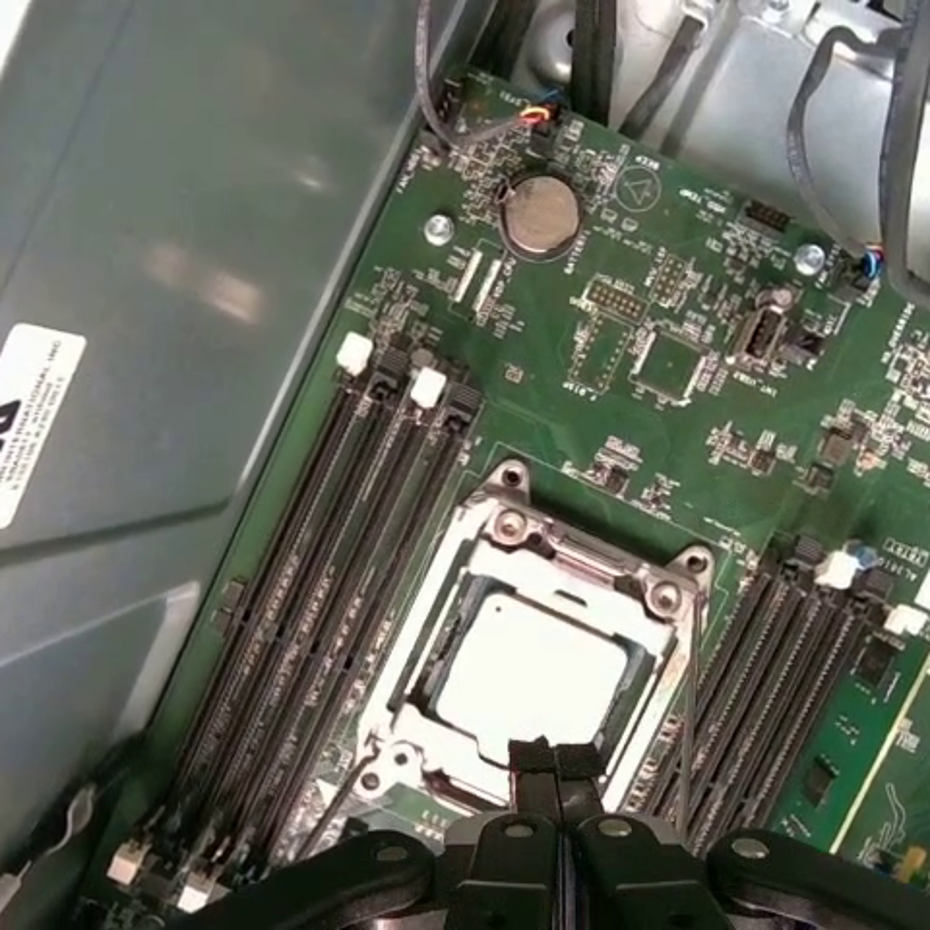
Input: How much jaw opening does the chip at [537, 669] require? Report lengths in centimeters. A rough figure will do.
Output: I'd put it at 4 cm.
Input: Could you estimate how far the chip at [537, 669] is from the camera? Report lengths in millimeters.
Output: 204 mm from the camera.
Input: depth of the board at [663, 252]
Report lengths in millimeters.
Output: It's about 208 mm away.
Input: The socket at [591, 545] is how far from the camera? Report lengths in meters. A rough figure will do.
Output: The depth is 0.21 m.
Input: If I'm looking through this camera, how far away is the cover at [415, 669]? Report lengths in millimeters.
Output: 207 mm from the camera.
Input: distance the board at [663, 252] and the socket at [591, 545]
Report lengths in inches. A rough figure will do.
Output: Close to 3 in.
